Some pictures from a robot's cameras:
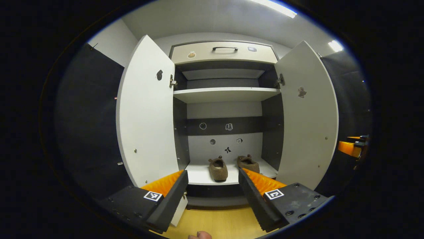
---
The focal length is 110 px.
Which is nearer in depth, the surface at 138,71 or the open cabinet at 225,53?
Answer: the surface at 138,71
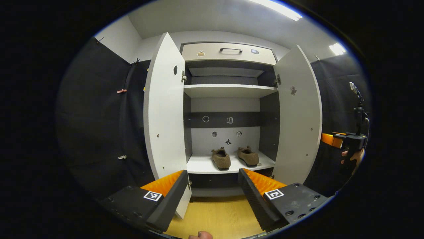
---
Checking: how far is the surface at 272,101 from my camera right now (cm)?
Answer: 52.8 centimeters
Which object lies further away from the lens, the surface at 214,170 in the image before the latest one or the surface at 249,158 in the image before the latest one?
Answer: the surface at 249,158 in the image before the latest one
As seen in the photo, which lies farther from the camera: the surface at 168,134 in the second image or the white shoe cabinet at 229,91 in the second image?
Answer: the white shoe cabinet at 229,91 in the second image
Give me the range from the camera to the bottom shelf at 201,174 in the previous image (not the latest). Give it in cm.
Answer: 48.7 centimeters
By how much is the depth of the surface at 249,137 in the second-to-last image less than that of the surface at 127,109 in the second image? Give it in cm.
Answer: 17.8 centimeters
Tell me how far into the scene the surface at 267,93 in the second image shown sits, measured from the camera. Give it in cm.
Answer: 55.9 centimeters
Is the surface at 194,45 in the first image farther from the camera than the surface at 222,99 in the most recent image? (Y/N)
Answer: N
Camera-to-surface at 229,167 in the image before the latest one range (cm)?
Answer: 56.0 centimeters
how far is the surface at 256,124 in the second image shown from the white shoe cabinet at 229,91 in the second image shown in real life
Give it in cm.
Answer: 36.3 centimeters
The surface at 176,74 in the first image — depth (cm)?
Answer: 46.0 centimeters
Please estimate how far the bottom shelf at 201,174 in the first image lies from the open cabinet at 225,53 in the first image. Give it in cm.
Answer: 69.2 centimeters
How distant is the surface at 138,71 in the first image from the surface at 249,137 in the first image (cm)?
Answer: 69.1 centimeters
